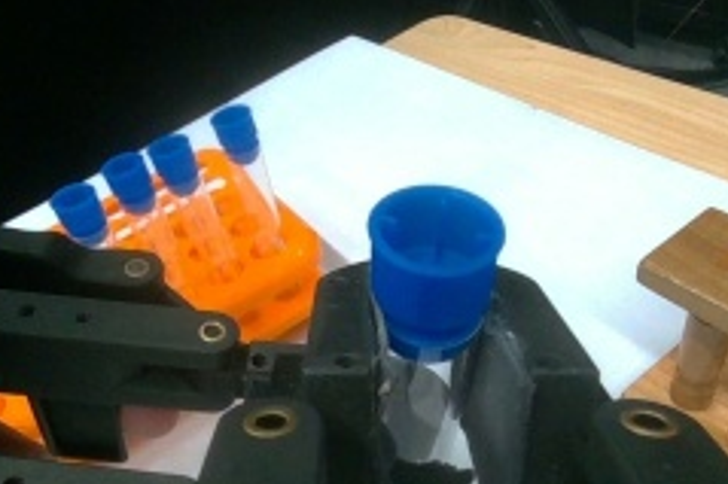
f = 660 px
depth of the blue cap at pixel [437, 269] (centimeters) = 7
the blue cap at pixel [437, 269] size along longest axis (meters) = 0.02
